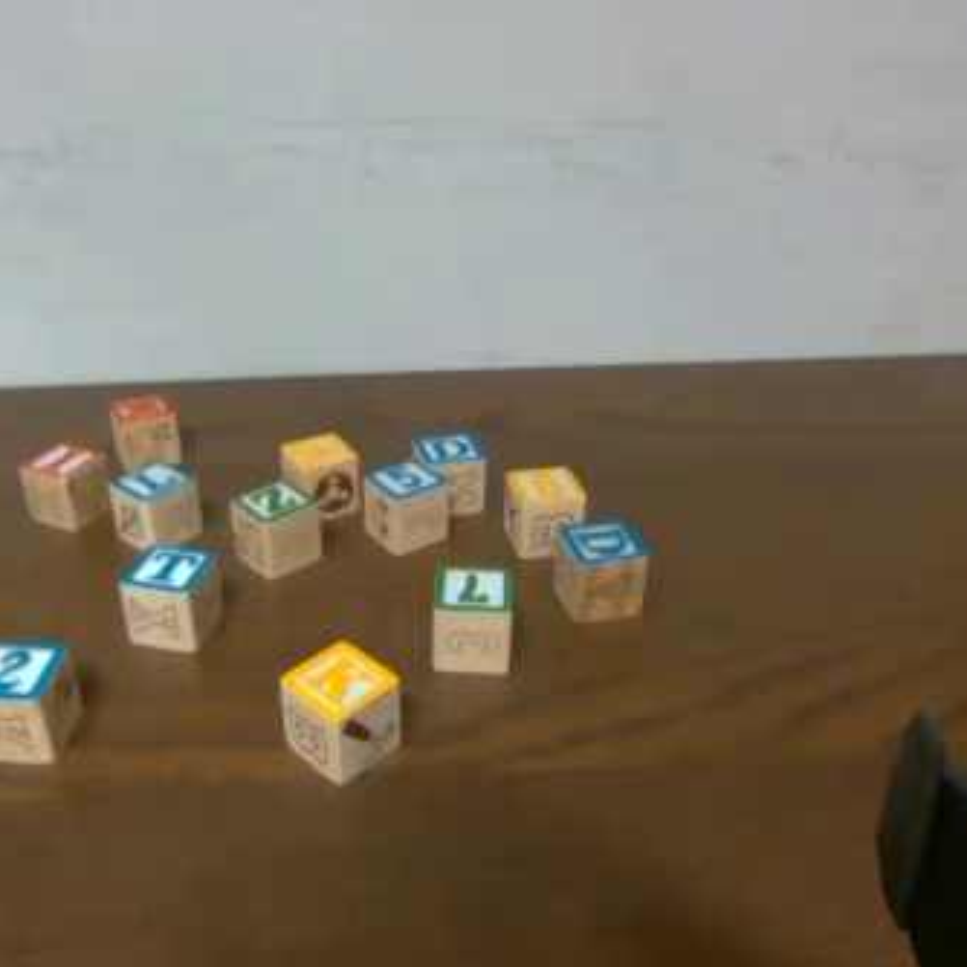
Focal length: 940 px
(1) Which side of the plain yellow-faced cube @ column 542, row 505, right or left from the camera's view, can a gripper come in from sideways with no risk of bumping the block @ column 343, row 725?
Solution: right
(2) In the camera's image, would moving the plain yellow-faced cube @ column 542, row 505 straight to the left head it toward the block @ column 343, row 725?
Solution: yes
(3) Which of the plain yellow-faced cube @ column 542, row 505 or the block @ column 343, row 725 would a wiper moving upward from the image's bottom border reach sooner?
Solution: the block
